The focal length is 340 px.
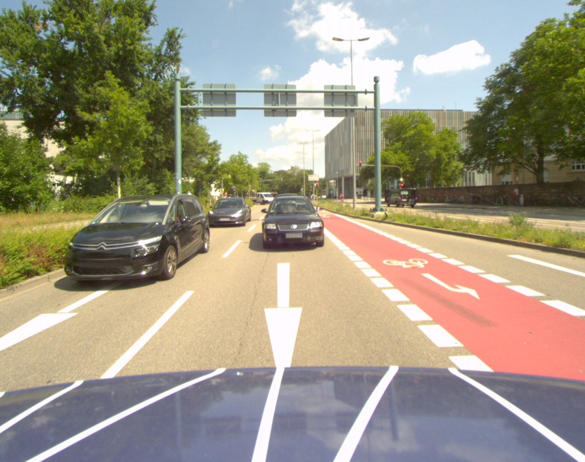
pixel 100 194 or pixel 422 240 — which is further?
pixel 100 194

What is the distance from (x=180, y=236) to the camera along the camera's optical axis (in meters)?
7.04

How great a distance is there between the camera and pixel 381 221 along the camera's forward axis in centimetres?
1644

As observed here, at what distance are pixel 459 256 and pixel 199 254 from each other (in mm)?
6470

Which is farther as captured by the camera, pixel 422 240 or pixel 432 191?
pixel 432 191

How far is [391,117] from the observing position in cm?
6103

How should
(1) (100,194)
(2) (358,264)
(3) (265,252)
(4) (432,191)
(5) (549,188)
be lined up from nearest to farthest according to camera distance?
(2) (358,264)
(3) (265,252)
(1) (100,194)
(5) (549,188)
(4) (432,191)

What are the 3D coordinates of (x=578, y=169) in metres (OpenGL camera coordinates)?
(39.51, 8.69, -47.36)

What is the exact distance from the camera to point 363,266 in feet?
24.9

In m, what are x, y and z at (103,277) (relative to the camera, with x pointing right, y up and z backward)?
(-3.10, -0.74, -5.47)

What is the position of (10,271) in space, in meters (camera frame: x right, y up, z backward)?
(-4.89, -0.69, -5.72)

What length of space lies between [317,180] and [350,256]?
48.0 metres

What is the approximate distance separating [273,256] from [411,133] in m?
51.7

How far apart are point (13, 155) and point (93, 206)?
17.7ft

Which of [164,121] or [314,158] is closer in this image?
[164,121]

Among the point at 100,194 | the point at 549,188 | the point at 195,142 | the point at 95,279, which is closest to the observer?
the point at 95,279

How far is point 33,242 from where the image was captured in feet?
21.8

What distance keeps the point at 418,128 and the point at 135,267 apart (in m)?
54.9

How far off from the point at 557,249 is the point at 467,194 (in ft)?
128

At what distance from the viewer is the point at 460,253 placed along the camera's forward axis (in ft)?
28.1

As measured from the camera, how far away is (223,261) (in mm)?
8513

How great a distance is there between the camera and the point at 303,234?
9.13 m

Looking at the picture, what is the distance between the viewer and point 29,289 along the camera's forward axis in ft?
19.6
